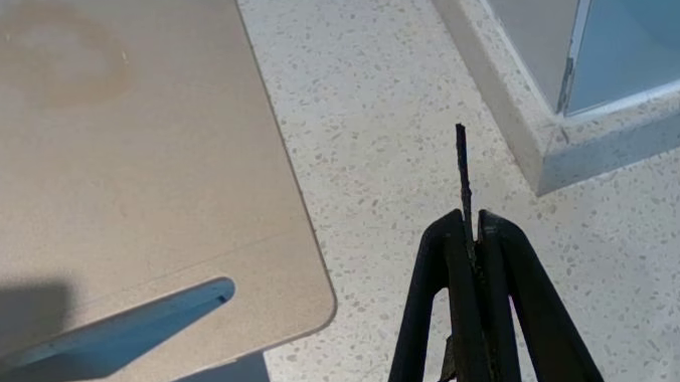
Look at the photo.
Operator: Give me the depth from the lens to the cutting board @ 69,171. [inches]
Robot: 16.5 in
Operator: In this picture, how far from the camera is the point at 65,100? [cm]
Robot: 44.9 cm
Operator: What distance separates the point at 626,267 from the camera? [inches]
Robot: 13.3 in
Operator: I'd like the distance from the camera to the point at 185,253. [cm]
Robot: 37.9 cm
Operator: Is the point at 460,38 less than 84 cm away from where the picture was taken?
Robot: yes
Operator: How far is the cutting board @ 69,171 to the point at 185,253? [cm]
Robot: 9.9 cm
